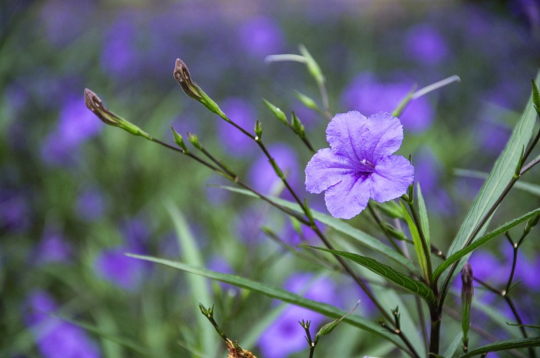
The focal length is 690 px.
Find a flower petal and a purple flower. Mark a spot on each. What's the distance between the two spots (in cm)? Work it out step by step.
Flower petal: at (347, 135), depth: about 29.6 cm
Purple flower: at (360, 163), depth: about 30.1 cm
Difference across the image: about 1.3 cm
Depth difference = 30.1 - 29.6 = 0.5 cm
Total distance = sqrt(difference across the image^2 + depth difference^2) = sqrt(1.3^2 + 0.5^2) = 1.4 cm
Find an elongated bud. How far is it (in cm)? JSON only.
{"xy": [466, 302], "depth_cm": 30.3}
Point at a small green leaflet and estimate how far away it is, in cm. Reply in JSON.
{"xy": [387, 274], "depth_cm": 29.0}
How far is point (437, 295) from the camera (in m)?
0.310
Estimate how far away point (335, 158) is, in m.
0.298
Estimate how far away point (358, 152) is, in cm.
29.9
